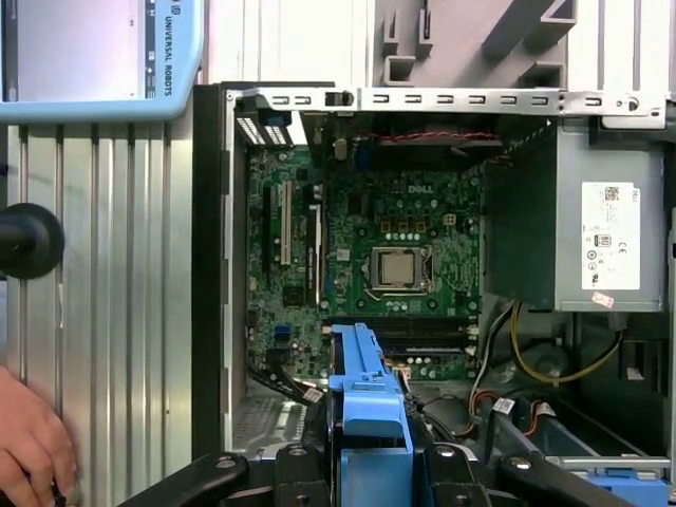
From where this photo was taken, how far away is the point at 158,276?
approx. 460 mm
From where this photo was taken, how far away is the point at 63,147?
approx. 457 mm
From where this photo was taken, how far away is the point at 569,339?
approx. 449 mm
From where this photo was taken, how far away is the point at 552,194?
approx. 305 mm
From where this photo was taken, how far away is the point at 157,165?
approx. 458 mm
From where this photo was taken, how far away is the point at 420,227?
approx. 435 mm
